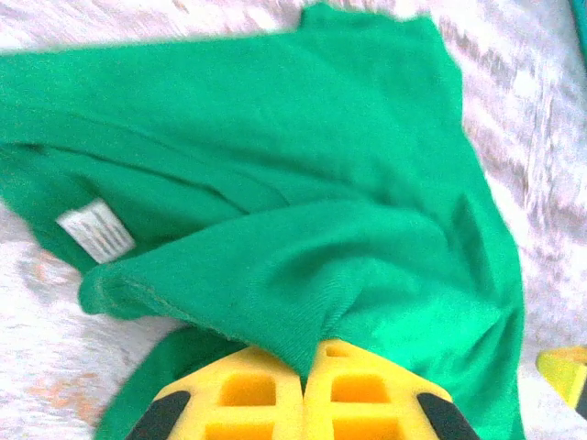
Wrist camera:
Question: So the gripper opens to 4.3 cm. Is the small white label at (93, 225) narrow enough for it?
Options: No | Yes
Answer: Yes

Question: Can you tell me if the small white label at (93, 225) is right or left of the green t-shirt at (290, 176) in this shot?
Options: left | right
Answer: left

